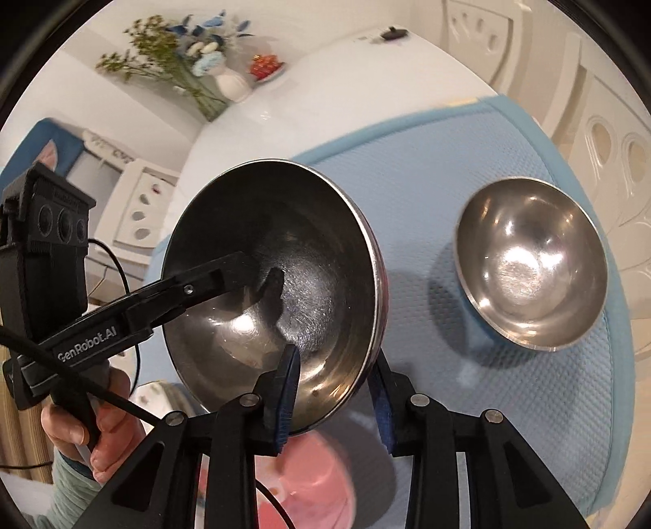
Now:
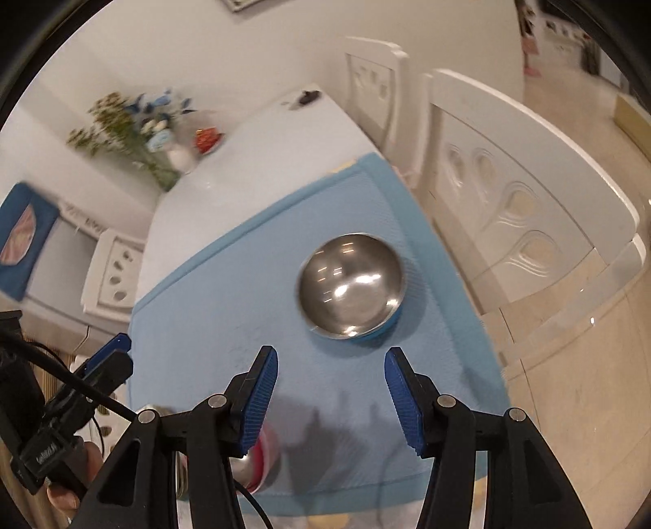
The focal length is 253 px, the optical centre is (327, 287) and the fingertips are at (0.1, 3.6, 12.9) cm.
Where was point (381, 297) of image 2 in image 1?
[562, 282]
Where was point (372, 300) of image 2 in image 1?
[548, 282]
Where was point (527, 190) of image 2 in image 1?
out of view
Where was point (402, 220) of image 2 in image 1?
[557, 180]
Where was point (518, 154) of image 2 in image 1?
out of view
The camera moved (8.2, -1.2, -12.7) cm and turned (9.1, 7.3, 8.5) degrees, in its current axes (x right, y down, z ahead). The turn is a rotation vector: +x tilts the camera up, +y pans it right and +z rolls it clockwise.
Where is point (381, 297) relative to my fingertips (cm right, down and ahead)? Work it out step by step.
Same point in image 1: (562, 282)
Lens distortion: too large to triangulate
Depth ≈ 26.2 cm
Right of the camera = (x − centre x) × depth ÷ focal length = (381 − 327) × 26.2 ÷ 253 = 5.6 cm
Down from the camera = (y − centre y) × depth ÷ focal length = (297 − 287) × 26.2 ÷ 253 = 1.0 cm
From the fingertips = (right, down, depth) − fingertips = (5.6, 1.0, 26.2) − (0.1, 3.6, 12.9) = (5.5, -2.6, 13.3) cm
Between the fingers? no
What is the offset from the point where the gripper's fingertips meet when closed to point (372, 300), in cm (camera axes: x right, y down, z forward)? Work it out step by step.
Same point in image 1: (548, 282)
Lens distortion: too large to triangulate
Depth ≈ 26.8 cm
Right of the camera = (x − centre x) × depth ÷ focal length = (372 − 327) × 26.8 ÷ 253 = 4.8 cm
Down from the camera = (y − centre y) × depth ÷ focal length = (300 − 287) × 26.8 ÷ 253 = 1.4 cm
From the fingertips = (right, down, depth) − fingertips = (4.8, 1.4, 26.8) − (0.1, 3.6, 12.9) = (4.7, -2.2, 13.9) cm
Between the fingers? no
